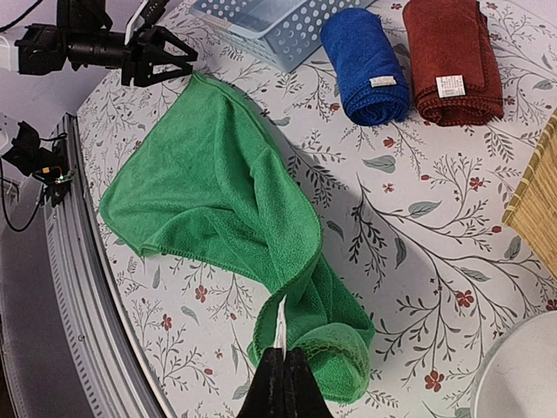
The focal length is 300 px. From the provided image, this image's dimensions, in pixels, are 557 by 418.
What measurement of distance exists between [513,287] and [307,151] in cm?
24.6

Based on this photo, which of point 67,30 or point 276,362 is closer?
point 276,362

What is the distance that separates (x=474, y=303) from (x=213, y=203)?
0.282m

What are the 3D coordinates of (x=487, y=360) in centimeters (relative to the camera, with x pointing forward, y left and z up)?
(14.9, -14.2, -10.4)

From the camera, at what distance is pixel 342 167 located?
0.293 meters

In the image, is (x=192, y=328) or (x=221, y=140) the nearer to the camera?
(x=192, y=328)

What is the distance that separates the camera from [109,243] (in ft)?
1.305

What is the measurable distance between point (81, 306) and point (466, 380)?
0.516 metres

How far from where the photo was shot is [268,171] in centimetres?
30.0

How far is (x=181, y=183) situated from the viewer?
37.0cm

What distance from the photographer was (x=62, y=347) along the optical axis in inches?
14.93

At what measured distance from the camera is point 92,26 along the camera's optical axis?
1.002 feet

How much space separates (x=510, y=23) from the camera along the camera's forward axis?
26.0 centimetres

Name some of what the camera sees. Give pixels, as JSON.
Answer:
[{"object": "white label", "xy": [281, 326]}]

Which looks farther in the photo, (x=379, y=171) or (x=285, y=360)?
(x=379, y=171)

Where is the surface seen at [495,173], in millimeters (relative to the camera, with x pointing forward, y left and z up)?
(229, -205, 32)

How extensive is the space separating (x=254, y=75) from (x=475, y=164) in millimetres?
302

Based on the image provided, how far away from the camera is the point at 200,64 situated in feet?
1.464
